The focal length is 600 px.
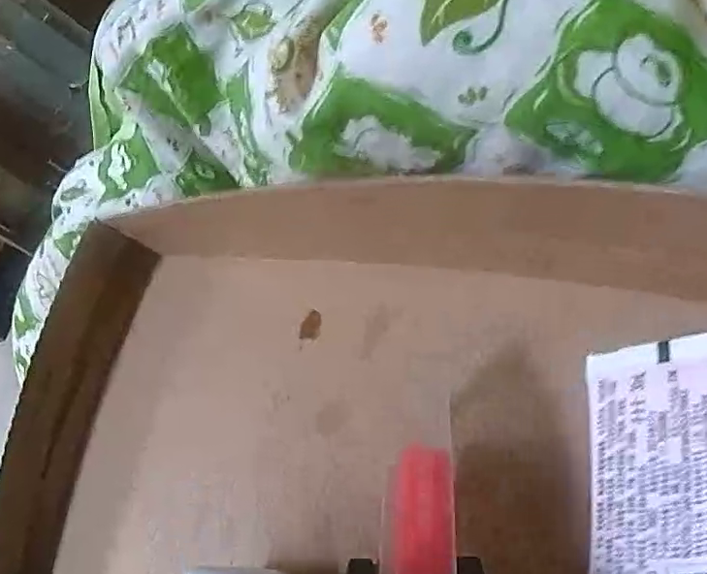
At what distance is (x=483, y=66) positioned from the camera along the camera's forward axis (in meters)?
0.119

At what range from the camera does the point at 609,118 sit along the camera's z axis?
4.53 inches

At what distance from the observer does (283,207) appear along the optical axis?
192 mm

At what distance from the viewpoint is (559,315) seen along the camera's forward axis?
14.7cm

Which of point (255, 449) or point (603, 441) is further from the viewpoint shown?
point (255, 449)

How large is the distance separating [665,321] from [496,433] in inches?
1.99

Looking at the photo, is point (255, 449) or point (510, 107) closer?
point (510, 107)

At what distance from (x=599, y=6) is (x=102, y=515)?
263 millimetres

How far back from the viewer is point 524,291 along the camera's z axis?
15.7 centimetres

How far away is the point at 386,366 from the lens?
0.573 feet

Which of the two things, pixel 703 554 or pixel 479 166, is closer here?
pixel 703 554

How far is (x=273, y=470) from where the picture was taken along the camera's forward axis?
0.183 metres

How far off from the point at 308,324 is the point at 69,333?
0.470 ft

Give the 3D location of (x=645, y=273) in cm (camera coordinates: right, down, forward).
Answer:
(6.8, -0.5, 12.9)

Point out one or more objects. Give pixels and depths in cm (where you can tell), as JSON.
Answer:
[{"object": "pink tube", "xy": [667, 503], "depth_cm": 10.2}, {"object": "clear packet", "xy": [421, 532]}]

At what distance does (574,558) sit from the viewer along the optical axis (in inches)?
4.51

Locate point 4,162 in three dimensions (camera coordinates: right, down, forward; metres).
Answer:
(-1.270, -0.520, 1.901)

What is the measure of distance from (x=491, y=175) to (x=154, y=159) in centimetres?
17.5
